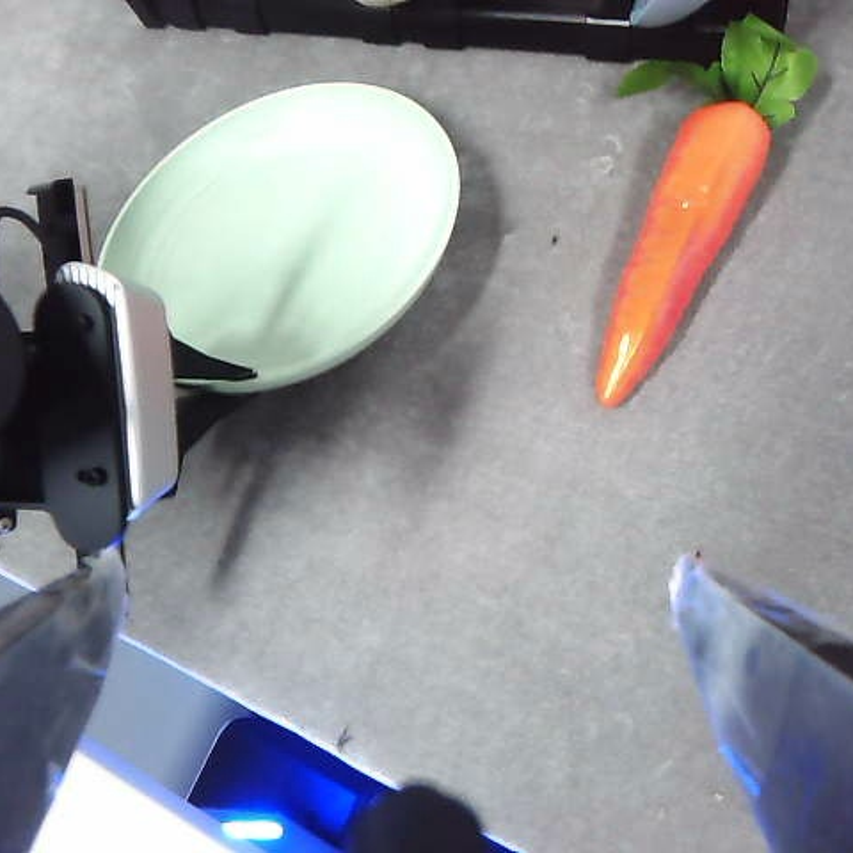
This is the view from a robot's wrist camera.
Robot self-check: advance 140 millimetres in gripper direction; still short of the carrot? yes
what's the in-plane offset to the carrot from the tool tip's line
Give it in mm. 131 millimetres right, 53 millimetres up
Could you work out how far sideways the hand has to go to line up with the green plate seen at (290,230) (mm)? 60 millimetres left
